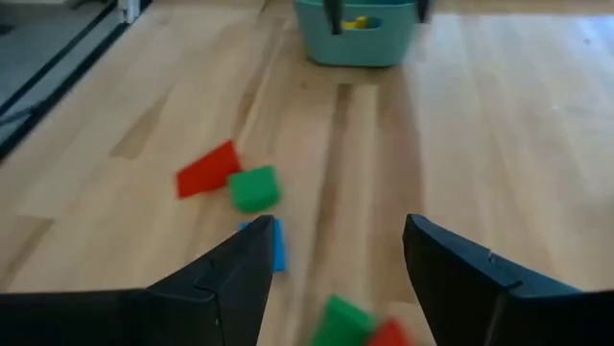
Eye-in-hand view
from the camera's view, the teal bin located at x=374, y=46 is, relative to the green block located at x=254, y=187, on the right.
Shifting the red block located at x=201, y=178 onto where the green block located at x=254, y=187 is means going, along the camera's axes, 0.050 m right, 0.007 m down and 0.020 m back.
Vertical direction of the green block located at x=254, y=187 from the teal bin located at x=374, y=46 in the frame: down
